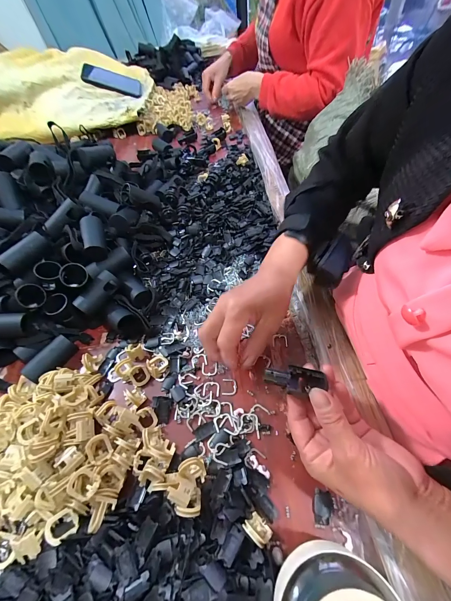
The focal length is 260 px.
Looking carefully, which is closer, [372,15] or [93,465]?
[93,465]

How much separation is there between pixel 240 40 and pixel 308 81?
0.32 m

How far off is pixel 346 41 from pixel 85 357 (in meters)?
0.75

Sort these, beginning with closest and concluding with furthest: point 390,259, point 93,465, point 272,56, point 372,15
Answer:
point 390,259 < point 93,465 < point 372,15 < point 272,56

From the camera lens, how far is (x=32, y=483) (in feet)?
0.77

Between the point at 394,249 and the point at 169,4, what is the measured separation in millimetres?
1685

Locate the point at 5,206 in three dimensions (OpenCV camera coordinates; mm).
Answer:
(-366, -157, 428)

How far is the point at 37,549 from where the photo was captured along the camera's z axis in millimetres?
214

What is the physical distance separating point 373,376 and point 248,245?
254 millimetres

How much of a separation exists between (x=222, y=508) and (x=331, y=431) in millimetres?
120

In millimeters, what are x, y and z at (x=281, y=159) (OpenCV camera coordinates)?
(170, -427, 776)

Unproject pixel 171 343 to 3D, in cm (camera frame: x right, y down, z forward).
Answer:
(-7.1, 5.6, 33.7)

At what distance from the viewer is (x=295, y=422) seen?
227 millimetres

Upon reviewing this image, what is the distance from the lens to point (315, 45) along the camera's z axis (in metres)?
0.53

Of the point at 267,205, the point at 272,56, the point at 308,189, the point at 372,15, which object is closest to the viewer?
the point at 308,189

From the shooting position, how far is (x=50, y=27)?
1.25 m

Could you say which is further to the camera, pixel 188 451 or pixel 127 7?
pixel 127 7

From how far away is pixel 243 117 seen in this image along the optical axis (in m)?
0.70

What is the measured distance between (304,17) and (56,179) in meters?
0.59

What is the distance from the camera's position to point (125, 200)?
41.9 cm

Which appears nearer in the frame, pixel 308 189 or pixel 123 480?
pixel 123 480

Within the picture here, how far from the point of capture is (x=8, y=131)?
0.76 metres

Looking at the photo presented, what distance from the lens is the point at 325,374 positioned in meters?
0.23
